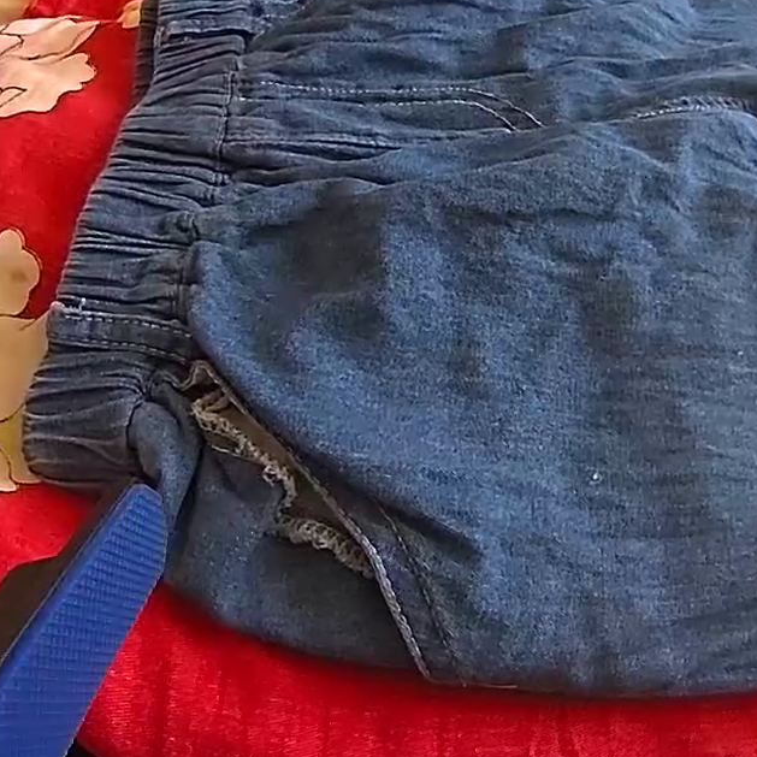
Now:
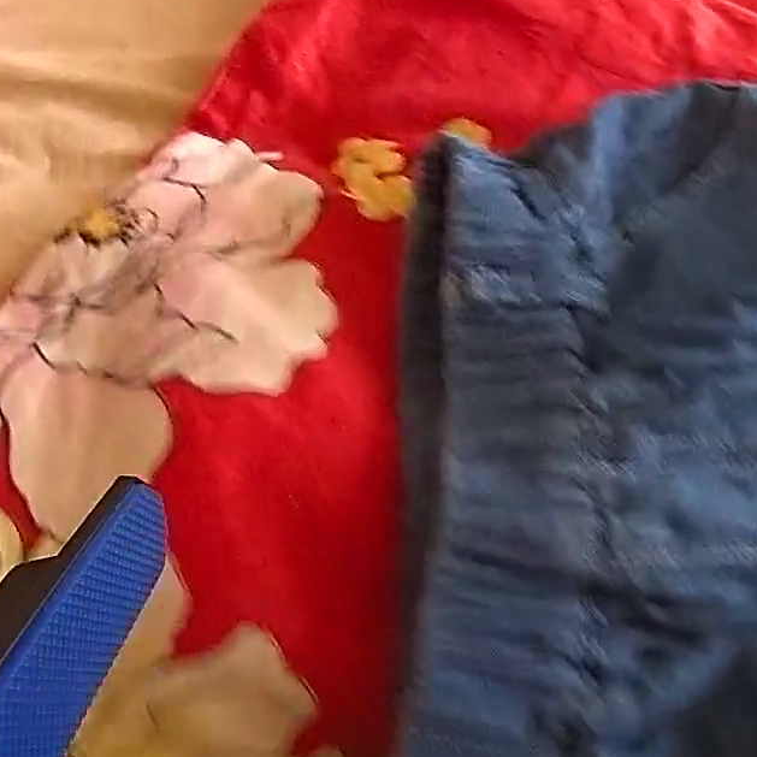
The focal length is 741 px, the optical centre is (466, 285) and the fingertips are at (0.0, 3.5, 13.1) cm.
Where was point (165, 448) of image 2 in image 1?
out of view
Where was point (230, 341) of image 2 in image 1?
[23, 91]
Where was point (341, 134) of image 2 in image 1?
[126, 0]
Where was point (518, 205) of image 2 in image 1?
out of view
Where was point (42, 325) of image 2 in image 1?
out of view
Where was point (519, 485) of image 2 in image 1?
[174, 109]
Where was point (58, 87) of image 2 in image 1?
out of view
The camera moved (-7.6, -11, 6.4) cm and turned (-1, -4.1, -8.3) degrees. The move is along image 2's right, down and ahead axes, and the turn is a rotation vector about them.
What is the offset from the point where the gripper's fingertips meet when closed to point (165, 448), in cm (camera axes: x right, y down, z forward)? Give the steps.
Same point in image 1: out of view, so can't triangulate
Depth ~ 15.9 cm
Right of the camera ~ -7.0 cm
Down from the camera ~ 3.8 cm
Offset = (right, down, depth) - fingertips = (-7.0, 3.8, 15.9) - (0.0, 3.5, 13.1) = (-7.0, 0.3, 2.8) cm
Between the fingers? no
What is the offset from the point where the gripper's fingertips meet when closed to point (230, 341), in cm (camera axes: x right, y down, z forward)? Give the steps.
Same point in image 1: (23, 91)
Lens distortion: too large to triangulate
Depth ~ 17.5 cm
Right of the camera ~ -5.8 cm
Down from the camera ~ 1.4 cm
Offset = (right, down, depth) - fingertips = (-5.8, 1.4, 17.5) - (0.0, 3.5, 13.1) = (-5.8, -2.1, 4.4) cm
Between the fingers? no
